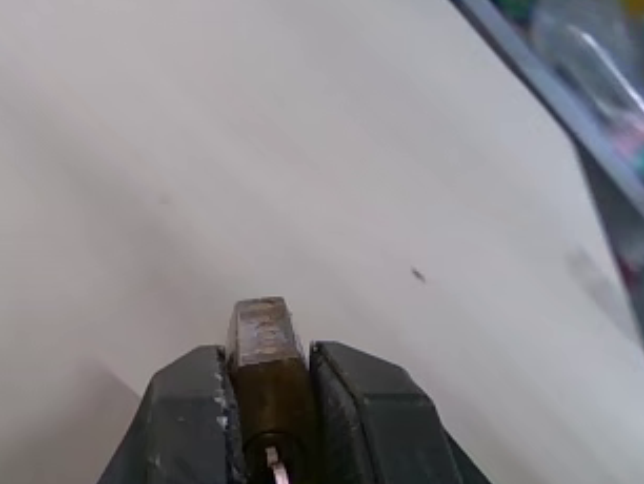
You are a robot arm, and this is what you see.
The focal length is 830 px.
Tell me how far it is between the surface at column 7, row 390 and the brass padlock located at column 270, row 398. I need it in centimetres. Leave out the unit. 3.1
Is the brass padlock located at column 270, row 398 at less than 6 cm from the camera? Nope
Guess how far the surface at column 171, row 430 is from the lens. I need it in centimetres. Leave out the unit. 7.6
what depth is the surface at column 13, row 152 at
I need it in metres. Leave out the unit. 0.123
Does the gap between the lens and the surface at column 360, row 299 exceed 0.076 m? Yep
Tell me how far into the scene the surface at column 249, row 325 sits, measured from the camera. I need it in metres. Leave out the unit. 0.108
